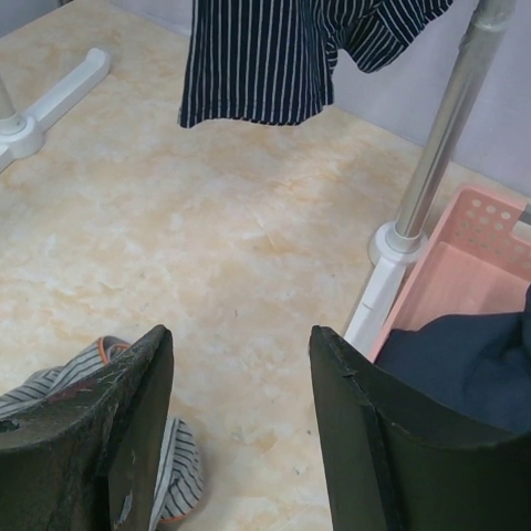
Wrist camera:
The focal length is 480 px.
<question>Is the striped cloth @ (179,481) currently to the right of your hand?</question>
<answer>Nope.</answer>
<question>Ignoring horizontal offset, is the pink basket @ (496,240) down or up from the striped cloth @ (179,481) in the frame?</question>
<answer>Up.</answer>
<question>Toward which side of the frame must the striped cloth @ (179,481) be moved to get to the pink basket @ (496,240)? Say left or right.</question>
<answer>Right.</answer>
